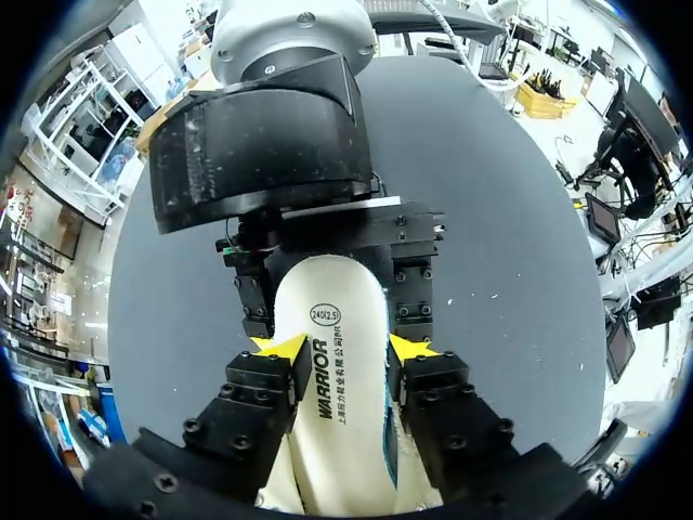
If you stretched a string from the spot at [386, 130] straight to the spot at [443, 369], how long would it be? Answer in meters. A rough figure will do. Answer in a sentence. The actual distance between the spot at [386, 130] and the spot at [443, 369] is close to 0.23 meters.
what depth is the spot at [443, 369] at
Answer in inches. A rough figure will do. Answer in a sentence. Relative to the camera, the spot at [443, 369] sits at a depth of 3 inches.
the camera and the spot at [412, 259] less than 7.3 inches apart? yes
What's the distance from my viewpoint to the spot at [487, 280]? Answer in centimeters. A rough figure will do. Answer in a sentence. The spot at [487, 280] lies at roughly 16 centimeters from the camera.
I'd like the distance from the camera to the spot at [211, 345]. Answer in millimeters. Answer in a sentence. The z-distance from the camera to the spot at [211, 345] is 170 millimeters.
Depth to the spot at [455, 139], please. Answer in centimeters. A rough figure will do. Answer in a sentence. The distance from the camera to the spot at [455, 139] is 21 centimeters.
